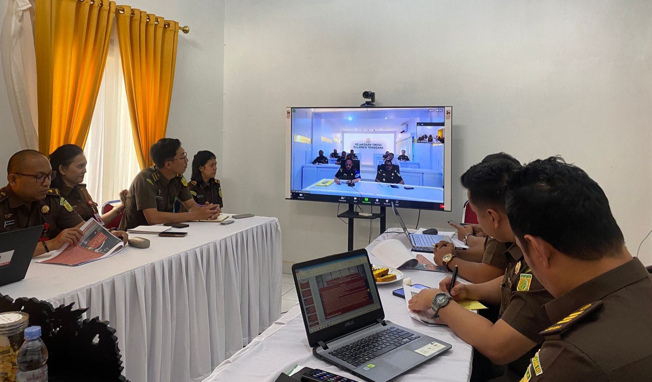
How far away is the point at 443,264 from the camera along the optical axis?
1.94m

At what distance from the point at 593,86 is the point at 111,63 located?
4.05 meters

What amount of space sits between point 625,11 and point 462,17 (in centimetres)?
126

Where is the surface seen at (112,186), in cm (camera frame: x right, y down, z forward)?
(-184, -4, 364)

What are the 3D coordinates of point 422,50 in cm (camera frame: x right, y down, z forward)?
(91, -132, 398)

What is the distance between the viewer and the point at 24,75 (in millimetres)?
2873

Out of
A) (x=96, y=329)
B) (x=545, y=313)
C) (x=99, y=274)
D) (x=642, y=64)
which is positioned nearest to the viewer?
(x=96, y=329)

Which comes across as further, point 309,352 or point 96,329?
point 309,352

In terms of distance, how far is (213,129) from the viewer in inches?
187

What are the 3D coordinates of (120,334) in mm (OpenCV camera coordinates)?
(-893, 624, 1832)

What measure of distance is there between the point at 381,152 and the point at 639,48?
7.29 ft

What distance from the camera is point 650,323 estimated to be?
2.33 ft

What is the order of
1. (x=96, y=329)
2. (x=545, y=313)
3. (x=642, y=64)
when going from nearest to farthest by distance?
(x=96, y=329), (x=545, y=313), (x=642, y=64)

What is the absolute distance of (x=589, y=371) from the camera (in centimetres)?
68

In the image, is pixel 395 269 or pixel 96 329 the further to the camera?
pixel 395 269

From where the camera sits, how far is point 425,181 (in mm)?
3803

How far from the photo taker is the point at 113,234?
7.61 feet

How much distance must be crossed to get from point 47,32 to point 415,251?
285cm

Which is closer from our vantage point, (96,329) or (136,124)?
(96,329)

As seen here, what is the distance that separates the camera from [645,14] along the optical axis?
336 centimetres

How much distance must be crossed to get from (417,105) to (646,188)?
78.7 inches

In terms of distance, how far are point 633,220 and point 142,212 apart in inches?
155

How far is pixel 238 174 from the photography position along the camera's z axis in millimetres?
4848
